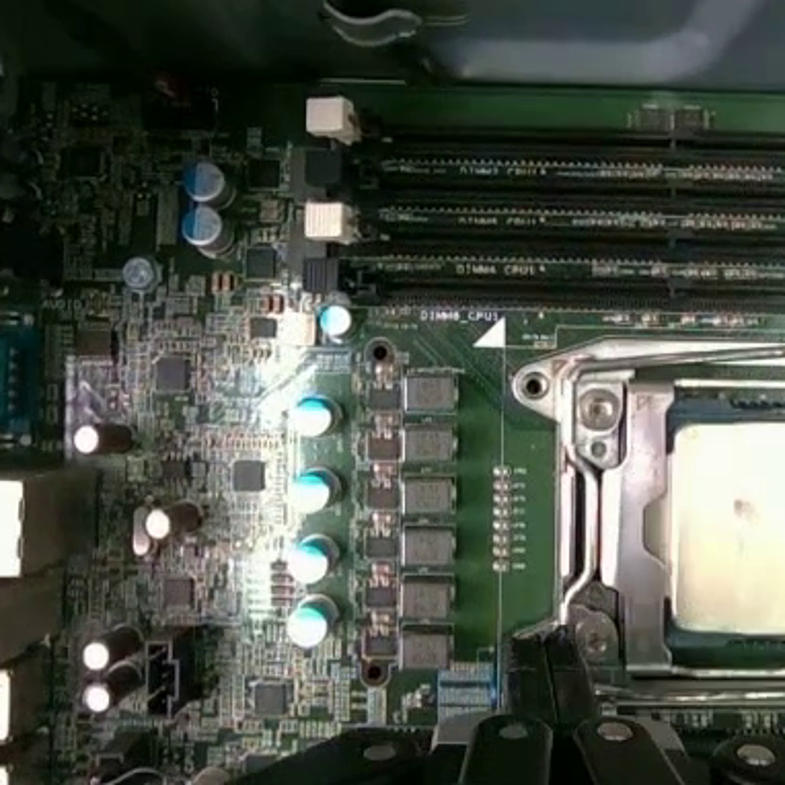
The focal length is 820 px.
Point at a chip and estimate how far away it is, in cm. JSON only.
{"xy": [428, 393], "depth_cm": 16.3}
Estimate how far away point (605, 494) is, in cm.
16.4
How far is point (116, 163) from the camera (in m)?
0.17
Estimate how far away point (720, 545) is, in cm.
16.2
